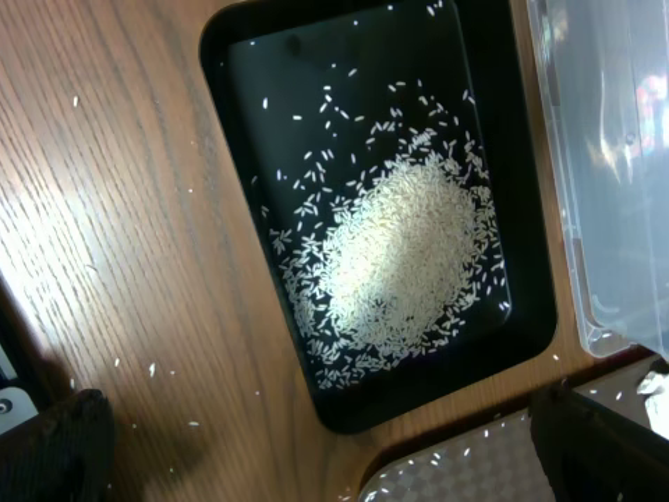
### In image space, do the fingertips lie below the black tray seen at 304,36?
Yes.

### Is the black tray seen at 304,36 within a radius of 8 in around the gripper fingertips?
No.

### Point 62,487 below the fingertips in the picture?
Yes.

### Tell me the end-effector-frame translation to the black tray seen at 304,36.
Left: 0.4 in, up: 2.7 in and forward: 9.5 in.

